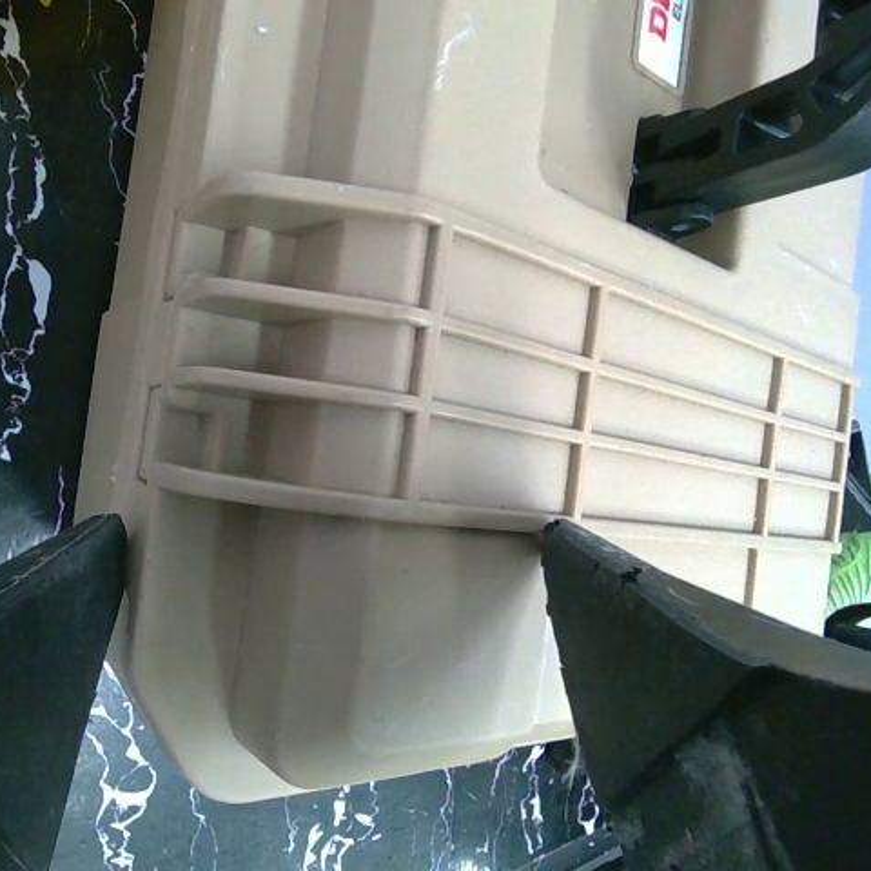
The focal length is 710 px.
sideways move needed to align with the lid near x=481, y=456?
Right 3.1 centimeters.

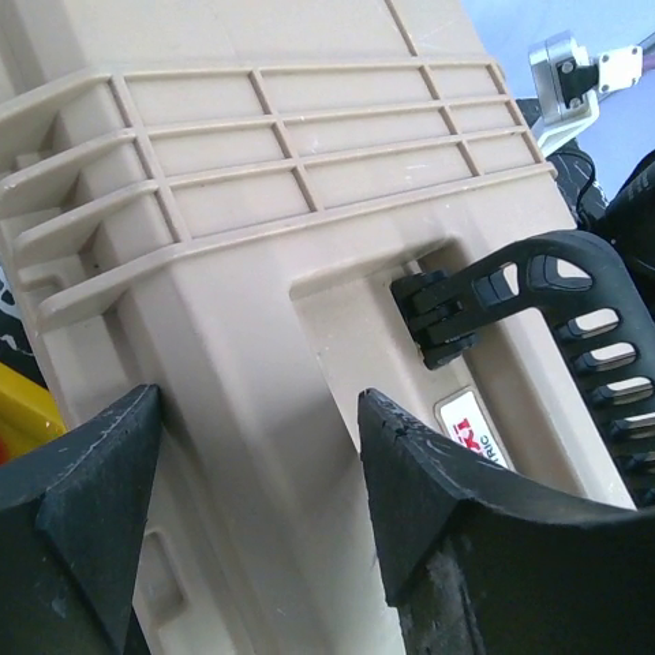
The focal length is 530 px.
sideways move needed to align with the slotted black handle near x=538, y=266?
Right 7.9 centimeters.

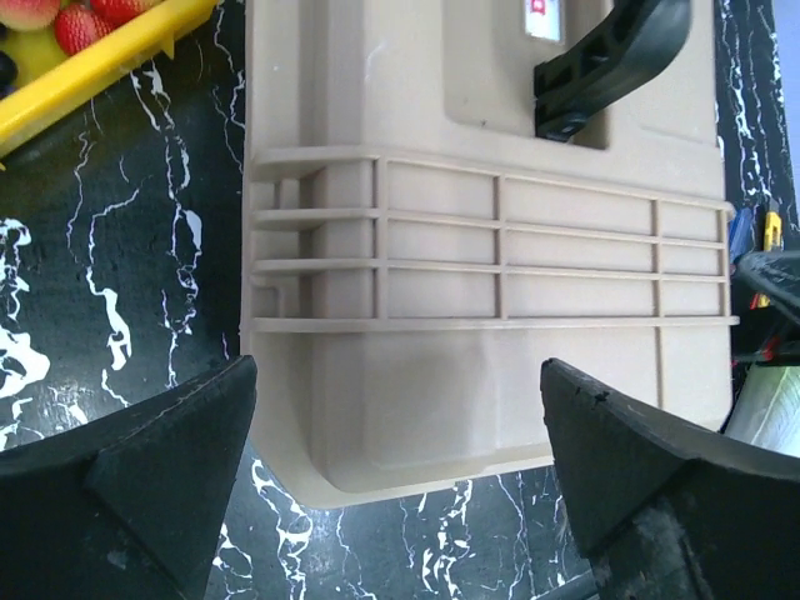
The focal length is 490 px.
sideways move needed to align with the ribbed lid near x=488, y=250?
Right 3.2 centimeters.

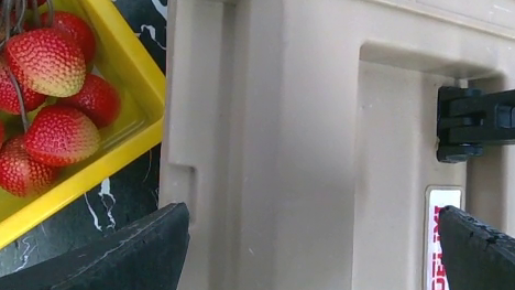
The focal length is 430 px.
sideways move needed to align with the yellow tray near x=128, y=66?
Left 12.1 centimeters.

